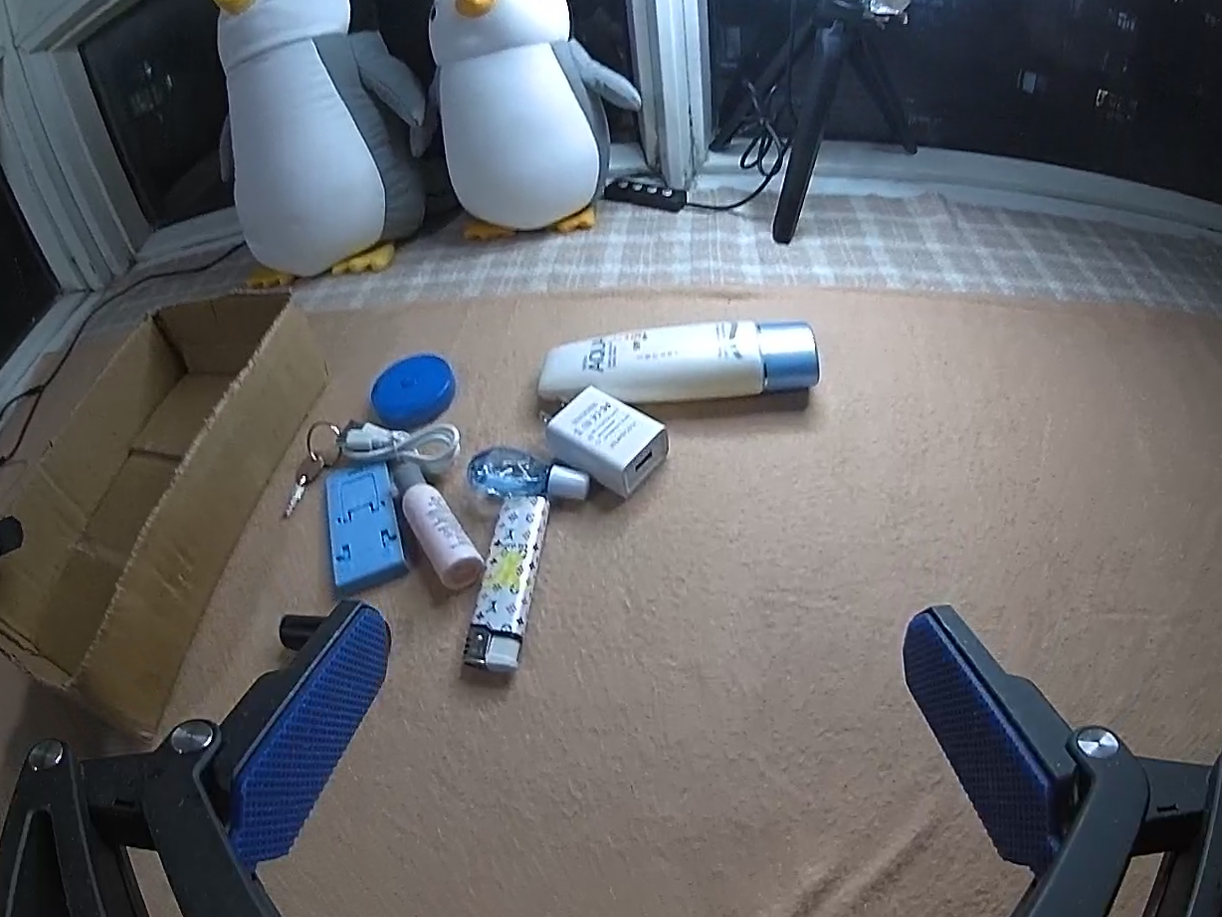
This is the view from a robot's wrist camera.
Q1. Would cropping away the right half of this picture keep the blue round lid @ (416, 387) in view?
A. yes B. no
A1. A

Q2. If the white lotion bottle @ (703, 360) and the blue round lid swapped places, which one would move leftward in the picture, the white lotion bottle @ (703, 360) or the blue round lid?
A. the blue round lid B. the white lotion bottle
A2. B

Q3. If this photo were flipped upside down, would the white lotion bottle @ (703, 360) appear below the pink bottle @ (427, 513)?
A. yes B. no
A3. A

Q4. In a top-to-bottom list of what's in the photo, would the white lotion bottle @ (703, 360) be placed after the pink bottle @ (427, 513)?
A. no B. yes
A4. A

